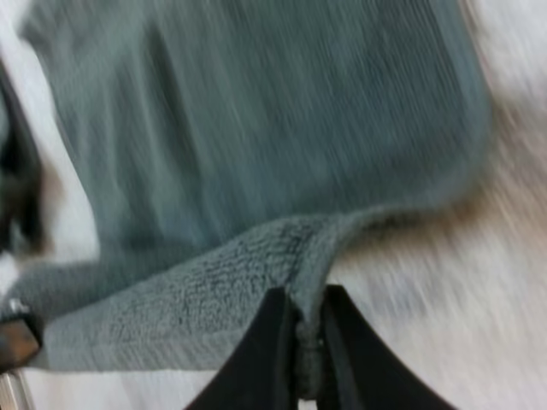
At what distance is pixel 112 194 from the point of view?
0.340 meters

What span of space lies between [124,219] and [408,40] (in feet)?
0.725

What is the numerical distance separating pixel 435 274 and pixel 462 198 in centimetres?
2.9

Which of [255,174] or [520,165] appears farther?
[255,174]

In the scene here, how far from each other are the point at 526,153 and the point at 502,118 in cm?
1.3

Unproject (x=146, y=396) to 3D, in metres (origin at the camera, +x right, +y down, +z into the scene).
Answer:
(-0.092, 0.127, 0.363)

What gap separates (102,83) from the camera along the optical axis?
32.0 cm

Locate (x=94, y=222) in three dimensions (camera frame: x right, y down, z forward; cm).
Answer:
(-13.0, 0.7, 36.7)

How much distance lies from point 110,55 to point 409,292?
221 mm

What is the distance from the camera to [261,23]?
0.223 m

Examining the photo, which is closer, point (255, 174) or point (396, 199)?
point (396, 199)

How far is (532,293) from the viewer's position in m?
0.164

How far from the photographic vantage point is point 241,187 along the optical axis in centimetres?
25.8

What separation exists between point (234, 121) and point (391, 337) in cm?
12.2

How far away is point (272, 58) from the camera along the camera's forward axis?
0.224 meters

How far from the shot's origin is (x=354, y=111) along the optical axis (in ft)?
0.661

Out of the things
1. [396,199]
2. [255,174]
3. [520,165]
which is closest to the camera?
[520,165]

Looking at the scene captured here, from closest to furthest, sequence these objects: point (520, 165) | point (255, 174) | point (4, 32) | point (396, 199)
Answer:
point (520, 165) → point (396, 199) → point (255, 174) → point (4, 32)

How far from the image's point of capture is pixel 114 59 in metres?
0.304

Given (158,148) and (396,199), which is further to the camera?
(158,148)

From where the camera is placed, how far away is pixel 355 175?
20.7 centimetres

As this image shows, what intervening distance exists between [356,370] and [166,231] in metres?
0.247

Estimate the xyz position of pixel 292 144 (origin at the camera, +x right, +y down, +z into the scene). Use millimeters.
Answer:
(6, -30, 227)
